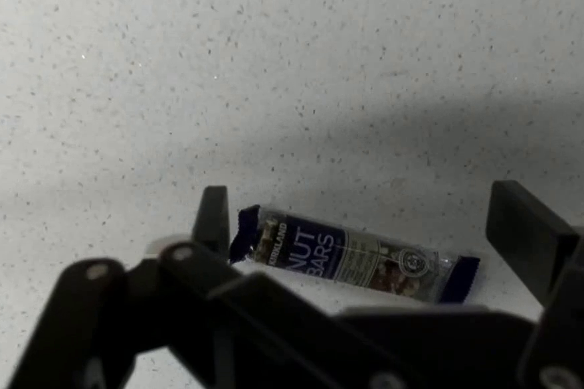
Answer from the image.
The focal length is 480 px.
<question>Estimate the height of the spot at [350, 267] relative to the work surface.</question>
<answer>2 centimeters</answer>
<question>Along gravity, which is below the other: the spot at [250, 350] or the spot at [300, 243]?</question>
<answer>The spot at [300, 243]</answer>
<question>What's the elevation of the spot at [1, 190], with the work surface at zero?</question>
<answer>0 centimeters</answer>
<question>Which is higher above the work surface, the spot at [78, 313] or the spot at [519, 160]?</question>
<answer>The spot at [78, 313]</answer>
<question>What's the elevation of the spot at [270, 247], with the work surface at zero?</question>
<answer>2 centimeters</answer>
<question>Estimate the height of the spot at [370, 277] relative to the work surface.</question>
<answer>2 centimeters</answer>
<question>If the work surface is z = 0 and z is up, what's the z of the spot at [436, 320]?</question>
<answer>22 centimeters</answer>
